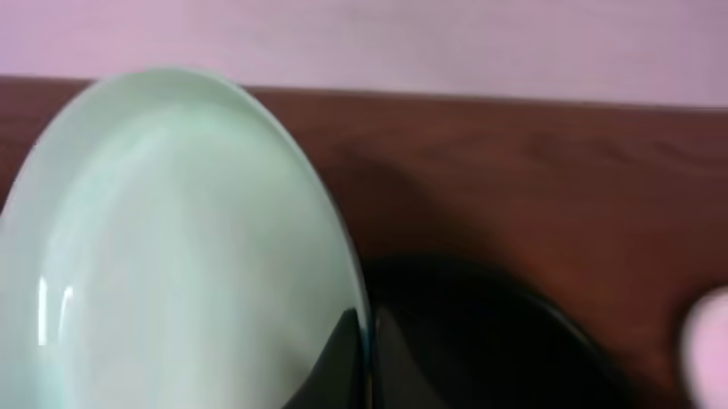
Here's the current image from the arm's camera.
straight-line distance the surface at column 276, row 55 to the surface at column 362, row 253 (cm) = 27.4
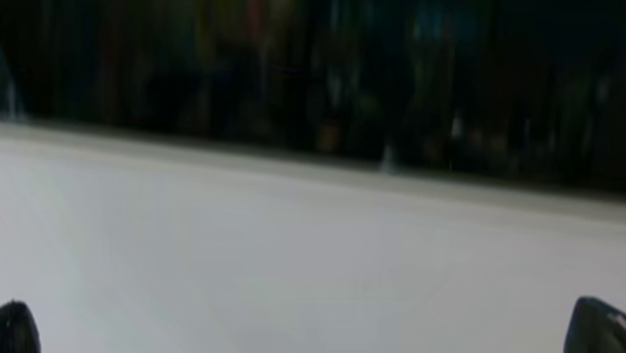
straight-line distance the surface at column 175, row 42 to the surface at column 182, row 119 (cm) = 10.5
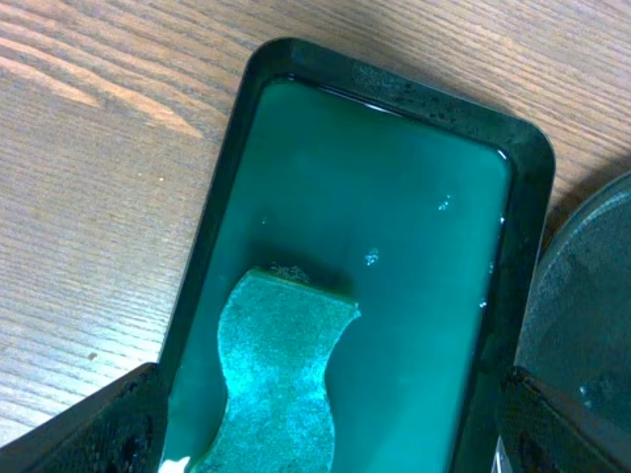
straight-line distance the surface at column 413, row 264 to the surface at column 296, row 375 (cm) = 10.0
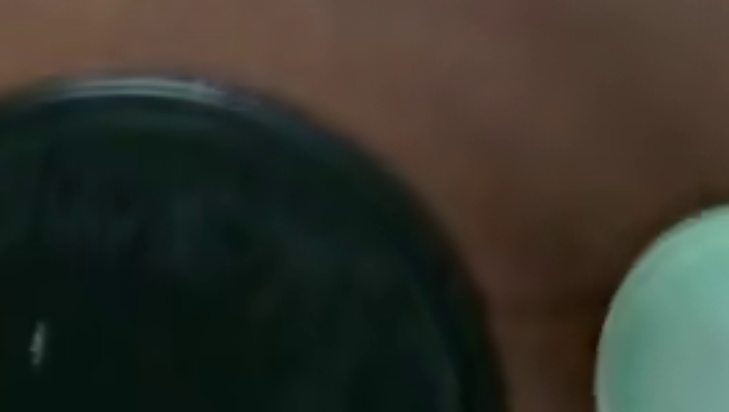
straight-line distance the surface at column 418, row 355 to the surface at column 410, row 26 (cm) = 19.9
